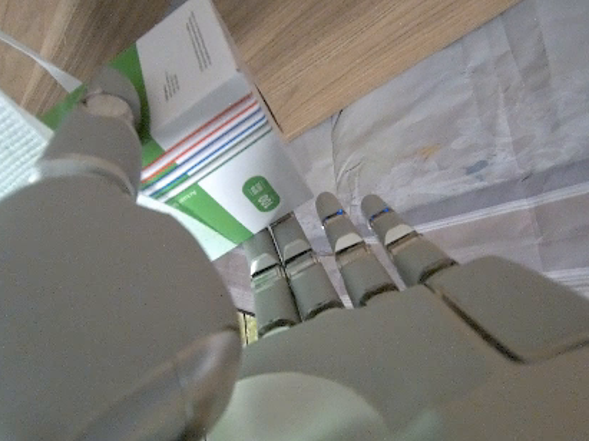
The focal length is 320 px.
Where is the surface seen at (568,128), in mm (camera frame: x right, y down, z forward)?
(251, -77, 304)

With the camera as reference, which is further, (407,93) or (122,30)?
(407,93)

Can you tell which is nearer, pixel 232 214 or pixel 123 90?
pixel 123 90

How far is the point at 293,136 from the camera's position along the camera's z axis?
0.551 m

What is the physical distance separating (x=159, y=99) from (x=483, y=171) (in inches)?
13.37

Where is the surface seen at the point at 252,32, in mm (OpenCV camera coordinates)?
(-46, -188, 352)

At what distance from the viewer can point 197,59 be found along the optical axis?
0.359ft

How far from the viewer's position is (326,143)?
0.515 meters

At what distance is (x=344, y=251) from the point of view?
135mm

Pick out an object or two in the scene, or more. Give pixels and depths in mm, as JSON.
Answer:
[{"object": "green box", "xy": [198, 123], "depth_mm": 107}]

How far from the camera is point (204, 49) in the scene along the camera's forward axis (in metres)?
0.110

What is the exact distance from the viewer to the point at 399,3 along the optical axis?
13.50 inches

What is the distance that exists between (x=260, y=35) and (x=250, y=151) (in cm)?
29.0

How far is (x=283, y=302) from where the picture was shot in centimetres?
12.4

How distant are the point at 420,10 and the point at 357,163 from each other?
6.92 inches

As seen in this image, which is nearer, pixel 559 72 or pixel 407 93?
pixel 559 72

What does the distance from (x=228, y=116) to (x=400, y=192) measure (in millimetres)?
333

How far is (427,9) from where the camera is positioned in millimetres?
354
